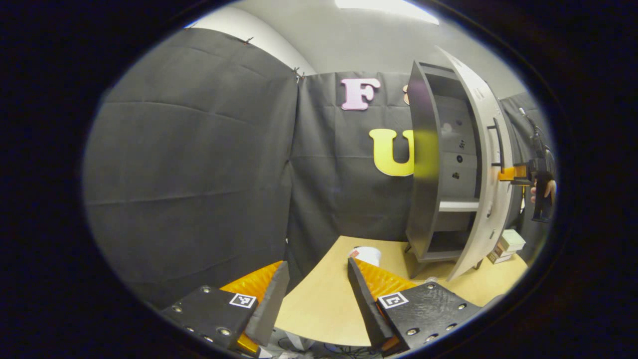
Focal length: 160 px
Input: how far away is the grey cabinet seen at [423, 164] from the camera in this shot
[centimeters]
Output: 54.8 cm
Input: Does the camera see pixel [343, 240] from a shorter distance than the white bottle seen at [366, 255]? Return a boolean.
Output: false
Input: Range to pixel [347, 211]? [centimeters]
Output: 99.5 cm
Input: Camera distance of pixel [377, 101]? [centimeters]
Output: 94.8 cm
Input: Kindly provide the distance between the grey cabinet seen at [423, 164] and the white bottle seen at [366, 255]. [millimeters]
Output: 481 mm
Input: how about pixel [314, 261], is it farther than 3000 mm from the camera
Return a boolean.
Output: false
